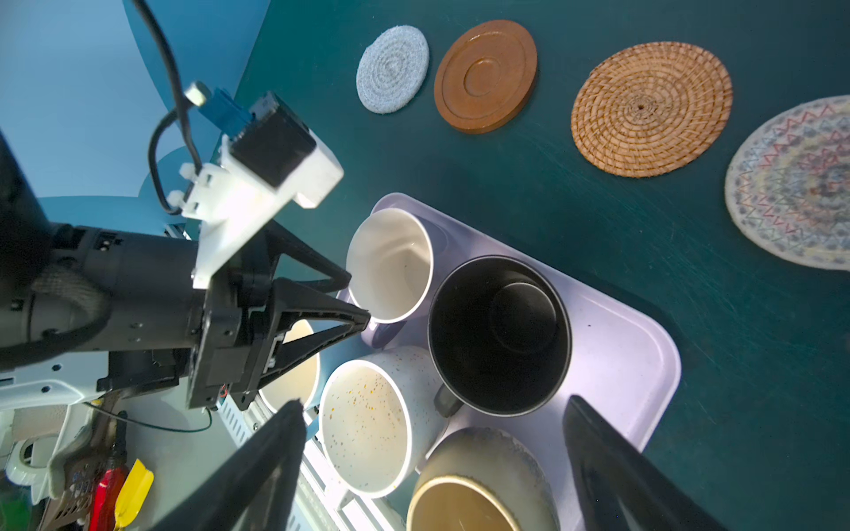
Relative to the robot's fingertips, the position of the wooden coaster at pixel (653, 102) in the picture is higher.
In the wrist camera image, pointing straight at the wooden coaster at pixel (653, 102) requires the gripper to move up.
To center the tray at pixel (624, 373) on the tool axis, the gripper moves 16 centimetres right and 10 centimetres down.
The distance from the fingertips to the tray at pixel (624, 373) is 21 centimetres.
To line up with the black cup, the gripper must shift right.
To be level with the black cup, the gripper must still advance 14 centimetres.
